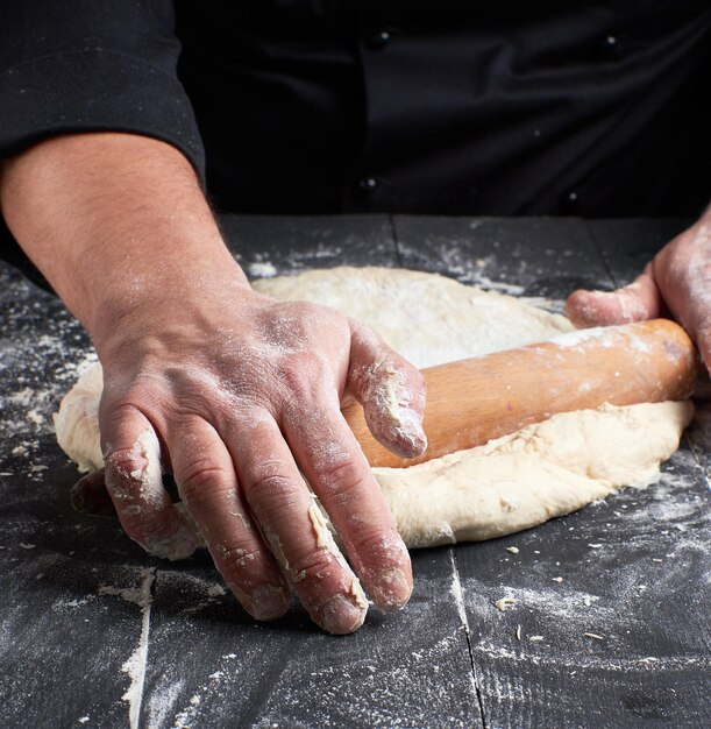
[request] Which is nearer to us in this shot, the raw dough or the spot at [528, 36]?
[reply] The raw dough.
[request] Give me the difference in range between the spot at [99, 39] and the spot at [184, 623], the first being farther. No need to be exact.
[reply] Approx. 7 in.
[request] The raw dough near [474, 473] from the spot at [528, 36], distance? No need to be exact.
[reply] Approx. 15 in.
